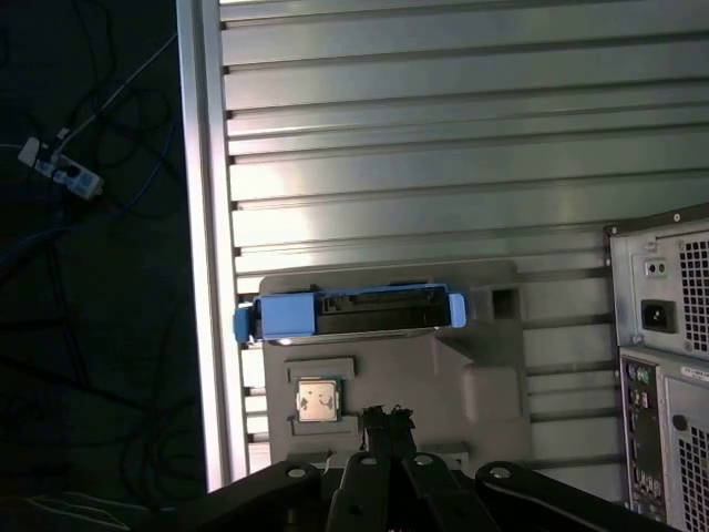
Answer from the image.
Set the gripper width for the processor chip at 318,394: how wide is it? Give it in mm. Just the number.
33
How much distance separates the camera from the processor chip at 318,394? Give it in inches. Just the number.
13.8
